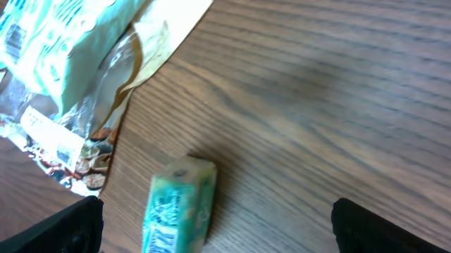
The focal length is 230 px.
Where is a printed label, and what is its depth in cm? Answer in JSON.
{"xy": [58, 140], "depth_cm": 17.5}
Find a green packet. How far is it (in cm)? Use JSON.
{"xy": [182, 189], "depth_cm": 12.2}
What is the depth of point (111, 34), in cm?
14.3
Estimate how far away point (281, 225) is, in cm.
15.3
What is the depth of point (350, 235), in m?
0.08
